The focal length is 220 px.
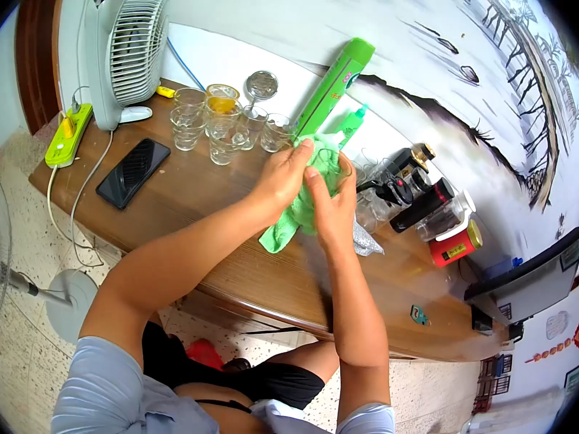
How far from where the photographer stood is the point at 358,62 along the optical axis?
385 mm

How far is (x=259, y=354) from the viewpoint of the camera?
99.5cm

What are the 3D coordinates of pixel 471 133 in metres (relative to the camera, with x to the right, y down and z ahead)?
(0.534, -0.246, 0.448)

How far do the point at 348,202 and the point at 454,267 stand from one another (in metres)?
0.762

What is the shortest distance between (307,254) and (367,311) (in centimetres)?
16.0

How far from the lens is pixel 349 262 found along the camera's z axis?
0.325m

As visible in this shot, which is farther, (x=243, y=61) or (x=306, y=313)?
(x=243, y=61)

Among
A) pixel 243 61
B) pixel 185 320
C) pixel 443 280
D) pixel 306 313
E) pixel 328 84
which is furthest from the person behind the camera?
pixel 243 61

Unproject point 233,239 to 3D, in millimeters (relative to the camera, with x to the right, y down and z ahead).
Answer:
(-73, 29, 286)

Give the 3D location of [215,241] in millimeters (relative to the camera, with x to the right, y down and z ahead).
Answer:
(-94, 31, 271)

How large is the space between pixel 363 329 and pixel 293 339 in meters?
0.960

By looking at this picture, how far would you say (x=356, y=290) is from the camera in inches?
12.71

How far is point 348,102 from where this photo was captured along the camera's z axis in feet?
1.730

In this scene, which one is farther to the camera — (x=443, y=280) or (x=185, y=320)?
(x=185, y=320)

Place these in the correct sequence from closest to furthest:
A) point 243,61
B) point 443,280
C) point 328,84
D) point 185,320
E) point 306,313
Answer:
point 306,313
point 328,84
point 443,280
point 185,320
point 243,61

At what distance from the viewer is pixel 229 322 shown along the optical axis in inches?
36.59

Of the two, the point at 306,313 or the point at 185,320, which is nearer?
the point at 306,313

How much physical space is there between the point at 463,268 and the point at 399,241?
488mm

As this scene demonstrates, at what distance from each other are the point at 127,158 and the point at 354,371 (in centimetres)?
67.5

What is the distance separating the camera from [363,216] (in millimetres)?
622

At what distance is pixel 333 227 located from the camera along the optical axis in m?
0.317

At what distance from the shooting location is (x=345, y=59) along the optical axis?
0.382 m

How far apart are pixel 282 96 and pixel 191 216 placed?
1.270m
